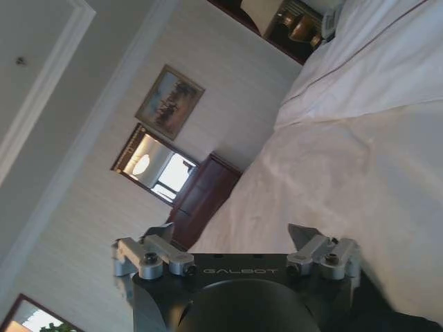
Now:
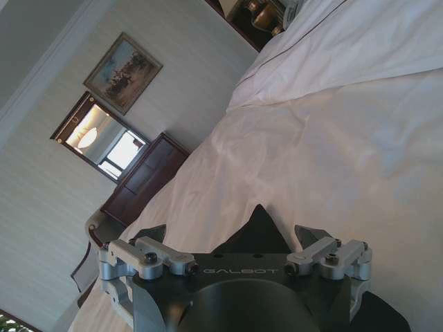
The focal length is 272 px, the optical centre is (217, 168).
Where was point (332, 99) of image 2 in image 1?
[397, 119]
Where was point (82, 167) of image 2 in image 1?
[139, 193]
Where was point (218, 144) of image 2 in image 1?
[272, 165]
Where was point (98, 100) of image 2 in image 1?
[149, 130]
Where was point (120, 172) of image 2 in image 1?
[174, 195]
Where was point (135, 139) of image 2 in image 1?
[184, 161]
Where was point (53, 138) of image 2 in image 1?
[113, 169]
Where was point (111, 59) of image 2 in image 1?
[157, 90]
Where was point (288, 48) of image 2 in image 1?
[339, 68]
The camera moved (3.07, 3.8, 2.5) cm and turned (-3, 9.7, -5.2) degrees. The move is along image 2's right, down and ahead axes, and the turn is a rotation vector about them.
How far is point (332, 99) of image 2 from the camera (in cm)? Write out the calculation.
Match in image 1: (397, 119)
Lens distortion: small
Corrected for the turn = (397, 119) rotated by (3, -9.7, 5.2) degrees = (342, 123)
Parallax in y = 123 − 99 = 24 px
Pixels from centre = 123 − 168 = -45 px
Depth = (focal length × move down − pixels from centre × move ahead) / parallax = (272 × 3.8 − (-45) × 2.5) / 24 = (1033.6 − (-112.5)) / 24 = 1146.1 / 24 = 47.8 cm
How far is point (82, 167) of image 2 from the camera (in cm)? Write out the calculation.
Match in image 1: (139, 193)
Lens distortion: small
Corrected for the turn = (139, 193) rotated by (3, -9.7, 5.2) degrees = (85, 170)
Parallax in x = 85 − 82 = 3 px, too small to triangulate
Estimated depth ≈ 337.4 cm
